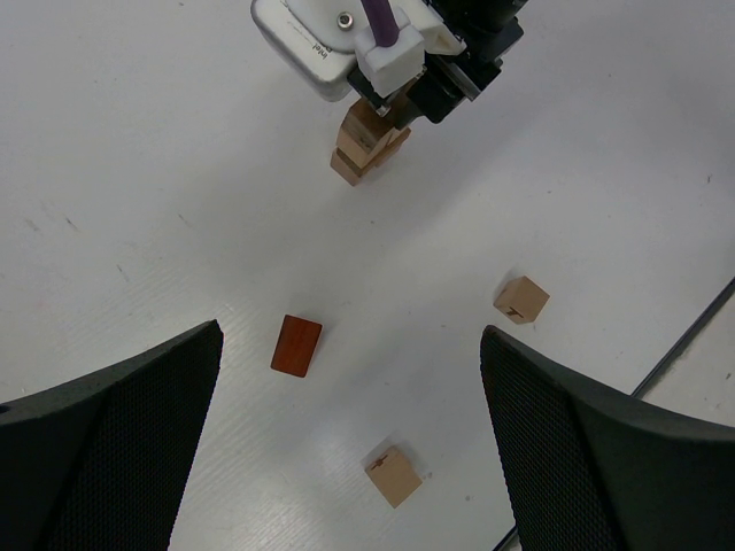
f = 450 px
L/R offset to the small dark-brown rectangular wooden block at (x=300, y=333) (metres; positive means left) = 0.05
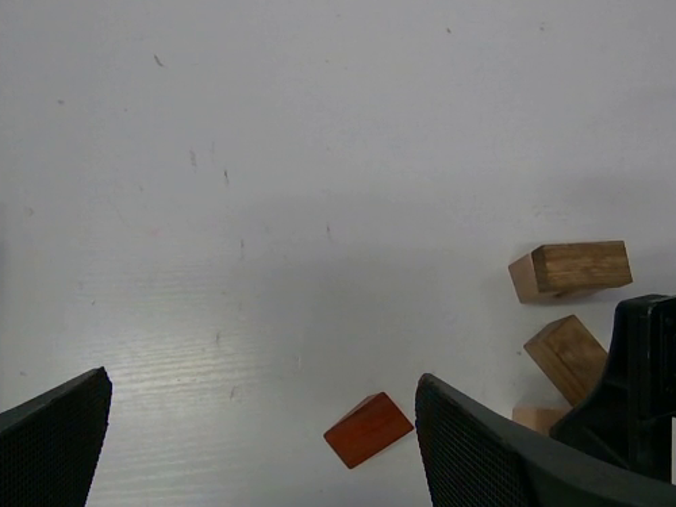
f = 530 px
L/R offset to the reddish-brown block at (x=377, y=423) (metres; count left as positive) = -0.07
